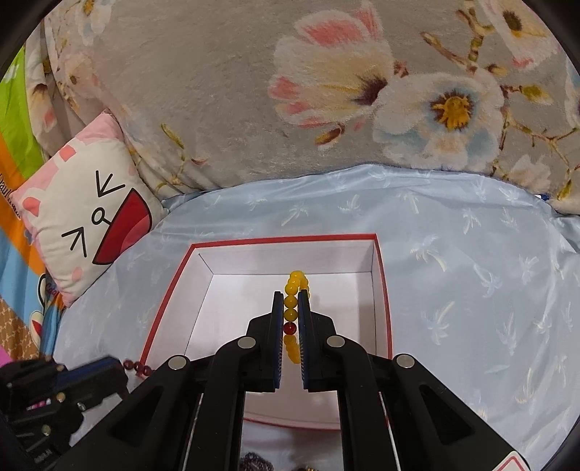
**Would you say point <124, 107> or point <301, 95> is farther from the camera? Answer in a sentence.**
That would be point <124, 107>.

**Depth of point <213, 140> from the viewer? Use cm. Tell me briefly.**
35.9 cm or so.

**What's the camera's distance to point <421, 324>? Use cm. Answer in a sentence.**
I'd estimate 20.0 cm.

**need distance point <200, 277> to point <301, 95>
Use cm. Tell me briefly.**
Roughly 28.8 cm in a straight line.

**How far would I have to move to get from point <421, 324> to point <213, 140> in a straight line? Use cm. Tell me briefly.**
Approximately 42.2 cm.

